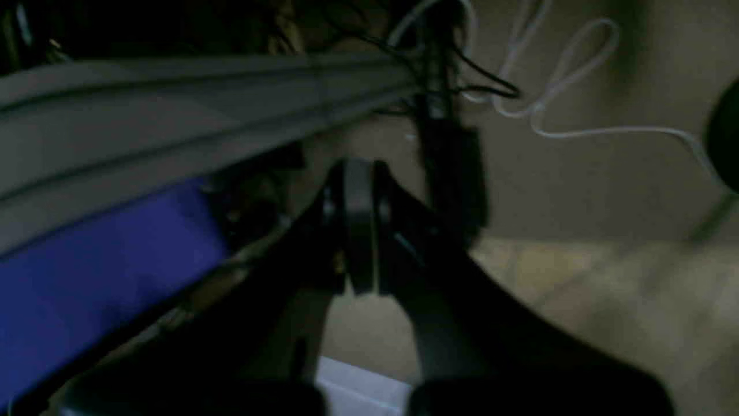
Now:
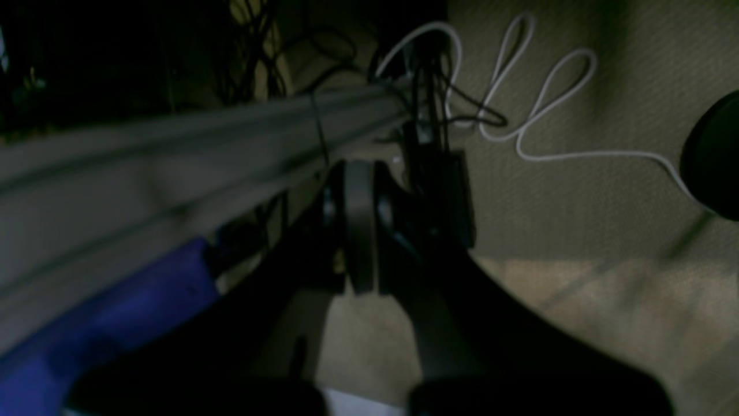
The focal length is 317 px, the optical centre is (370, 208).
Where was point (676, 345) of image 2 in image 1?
[697, 334]
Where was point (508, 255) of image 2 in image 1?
[522, 236]
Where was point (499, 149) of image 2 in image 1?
[515, 125]
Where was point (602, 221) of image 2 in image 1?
[621, 200]
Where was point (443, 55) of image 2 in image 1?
[456, 28]
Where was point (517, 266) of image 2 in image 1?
[531, 248]
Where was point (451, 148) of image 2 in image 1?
[465, 124]
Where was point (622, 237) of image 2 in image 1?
[641, 218]
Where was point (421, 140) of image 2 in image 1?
[433, 115]
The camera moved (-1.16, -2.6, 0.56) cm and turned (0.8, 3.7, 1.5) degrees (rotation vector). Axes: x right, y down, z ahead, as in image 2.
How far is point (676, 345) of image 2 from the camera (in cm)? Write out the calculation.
Same point in image 1: (697, 334)
Lens distortion: too large to triangulate
Depth by eye ≈ 40.2 cm
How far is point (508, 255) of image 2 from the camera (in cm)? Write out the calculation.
Same point in image 1: (522, 236)
Lens distortion: small
With the camera's turn undone = (522, 236) rotated by (-0.8, -3.7, -1.5) degrees = (498, 236)
Parallax in y = 236 − 255 = -19 px
Pixels from centre = 236 − 208 = 28 px
Depth = (focal length × move down − pixels from centre × move ahead) / parallax = (317 × (-2.6) − 28 × 0.56) / (-19) = (-824.2 − 15.68) / (-19) = -839.88 / (-19) = 44.2 cm
